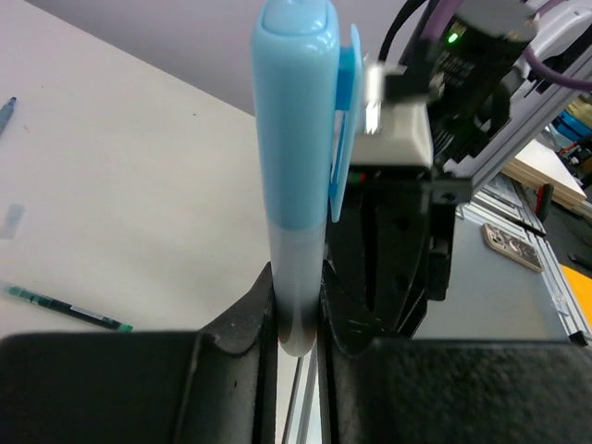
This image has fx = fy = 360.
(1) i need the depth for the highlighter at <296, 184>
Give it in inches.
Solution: 2.6
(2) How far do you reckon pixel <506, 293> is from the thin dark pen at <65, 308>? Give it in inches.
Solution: 27.5
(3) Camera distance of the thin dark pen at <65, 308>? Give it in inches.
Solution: 13.3
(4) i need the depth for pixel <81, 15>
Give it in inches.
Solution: 27.5
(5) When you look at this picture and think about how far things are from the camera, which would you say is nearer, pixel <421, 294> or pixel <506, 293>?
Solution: pixel <421, 294>
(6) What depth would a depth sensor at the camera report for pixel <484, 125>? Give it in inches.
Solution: 9.9
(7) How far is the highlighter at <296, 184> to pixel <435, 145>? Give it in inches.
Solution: 6.8
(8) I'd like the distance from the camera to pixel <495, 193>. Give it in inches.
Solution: 37.6
